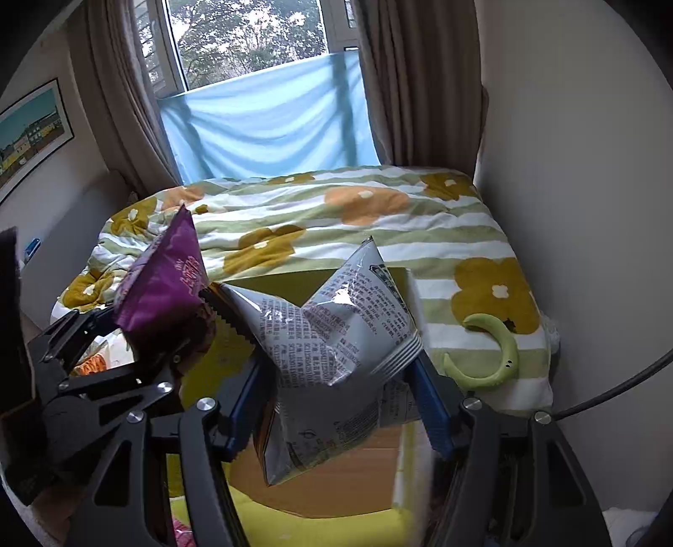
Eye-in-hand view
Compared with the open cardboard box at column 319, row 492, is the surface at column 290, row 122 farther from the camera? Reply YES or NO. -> YES
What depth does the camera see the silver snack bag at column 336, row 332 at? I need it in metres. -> 0.102 metres
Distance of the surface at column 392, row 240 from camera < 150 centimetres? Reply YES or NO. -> YES
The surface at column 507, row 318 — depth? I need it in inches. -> 21.3 inches
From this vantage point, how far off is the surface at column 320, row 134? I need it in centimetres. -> 124.2 centimetres
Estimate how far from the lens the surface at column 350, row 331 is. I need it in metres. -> 0.102 metres
